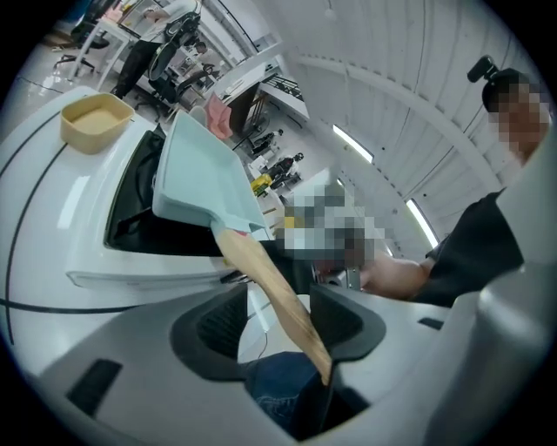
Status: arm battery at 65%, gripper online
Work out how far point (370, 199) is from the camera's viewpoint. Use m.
3.90

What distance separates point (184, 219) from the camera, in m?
0.11

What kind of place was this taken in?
It looks like a bright indoor lab or workshop with a white ceiling and strip lights.

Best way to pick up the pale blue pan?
Grip the wooden handle, keep level

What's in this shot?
A wrist-camera view of a gripper at the wooden handle of a pale blue square pan, with a small yellow container on a white surface and people and equipment in a bright workspace behind.

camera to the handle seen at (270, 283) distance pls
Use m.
0.10

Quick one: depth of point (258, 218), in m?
0.22

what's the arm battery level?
The arm battery is at 65%.

